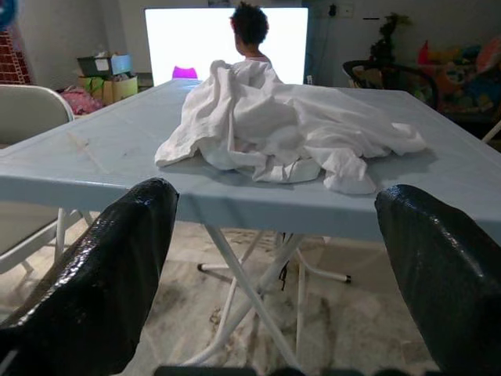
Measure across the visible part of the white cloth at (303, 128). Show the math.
True size ≈ 34.5 cm
Endpoints: (182, 110), (424, 146)
Size in the image = √((424 - 182)² + (146 - 110)²) = 245 px
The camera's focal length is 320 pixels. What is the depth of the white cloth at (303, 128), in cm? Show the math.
Distance from the camera = focal length · true size / size in the image = 320 · 34.5 / 245 = 45.1 cm
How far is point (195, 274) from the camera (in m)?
1.28
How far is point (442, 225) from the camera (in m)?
0.07
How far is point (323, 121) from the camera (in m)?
0.41
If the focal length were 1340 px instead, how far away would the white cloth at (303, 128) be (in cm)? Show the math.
Distance from the camera = focal length · true size / size in the image = 1340 · 34.5 / 245 = 188.7 cm
